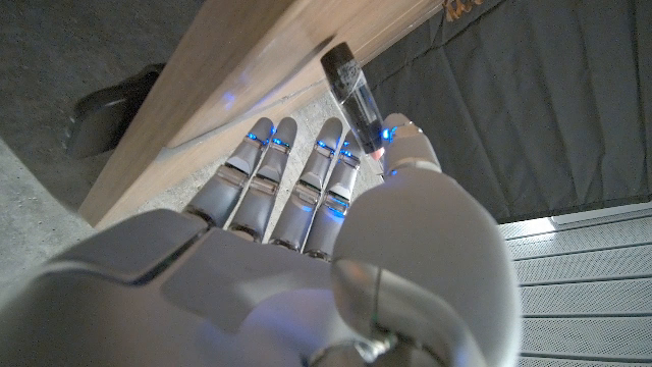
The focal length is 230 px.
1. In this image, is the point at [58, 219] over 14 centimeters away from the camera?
yes
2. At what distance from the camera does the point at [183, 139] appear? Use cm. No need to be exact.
14 centimeters
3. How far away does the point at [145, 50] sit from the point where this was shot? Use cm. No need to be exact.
36 centimeters
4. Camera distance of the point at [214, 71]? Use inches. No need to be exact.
4 inches
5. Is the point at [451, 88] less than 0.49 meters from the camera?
no
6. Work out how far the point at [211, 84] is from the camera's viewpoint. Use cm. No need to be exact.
10 centimeters
